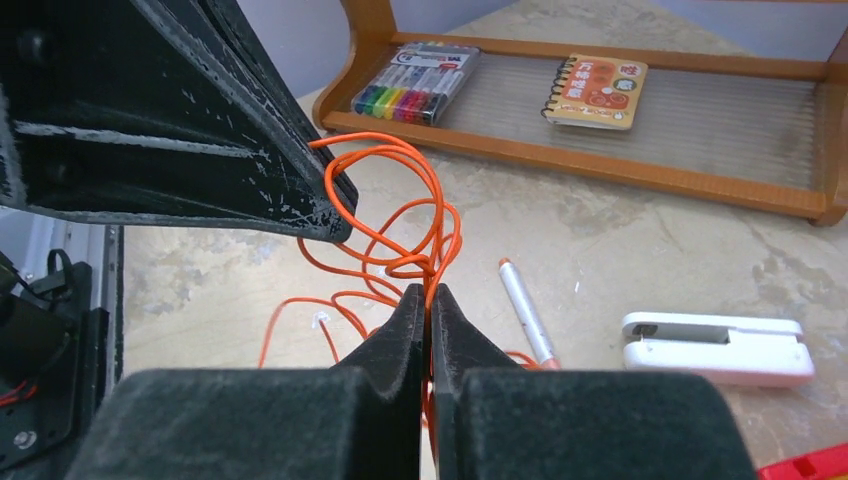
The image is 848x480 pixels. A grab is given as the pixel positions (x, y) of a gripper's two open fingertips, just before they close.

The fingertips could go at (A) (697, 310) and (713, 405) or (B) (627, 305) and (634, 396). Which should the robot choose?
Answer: A

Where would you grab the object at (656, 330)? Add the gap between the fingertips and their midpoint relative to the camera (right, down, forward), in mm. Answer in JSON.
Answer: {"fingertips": [[688, 297], [724, 422]], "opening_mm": 87, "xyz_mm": [183, 72, 288]}

